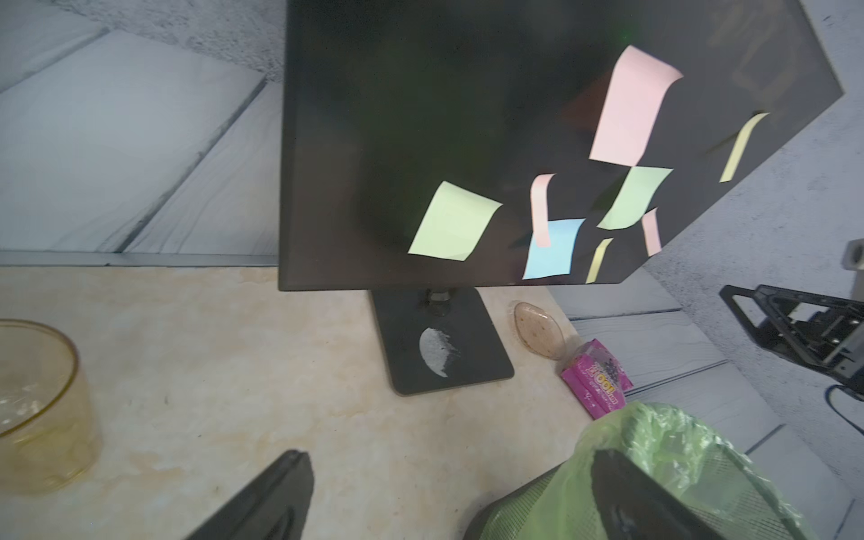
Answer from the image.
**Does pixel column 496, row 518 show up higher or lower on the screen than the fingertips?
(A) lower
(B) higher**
A

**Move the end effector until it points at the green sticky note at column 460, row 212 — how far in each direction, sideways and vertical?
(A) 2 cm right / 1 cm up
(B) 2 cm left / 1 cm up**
A

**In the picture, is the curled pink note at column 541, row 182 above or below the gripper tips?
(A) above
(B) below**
A

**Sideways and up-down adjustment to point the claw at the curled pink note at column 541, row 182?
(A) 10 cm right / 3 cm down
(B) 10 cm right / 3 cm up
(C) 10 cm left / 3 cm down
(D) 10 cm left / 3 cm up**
B

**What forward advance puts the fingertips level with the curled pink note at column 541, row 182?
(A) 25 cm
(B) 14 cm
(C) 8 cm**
A

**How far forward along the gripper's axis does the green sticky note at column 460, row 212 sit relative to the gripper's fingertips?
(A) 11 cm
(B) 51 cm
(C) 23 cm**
C

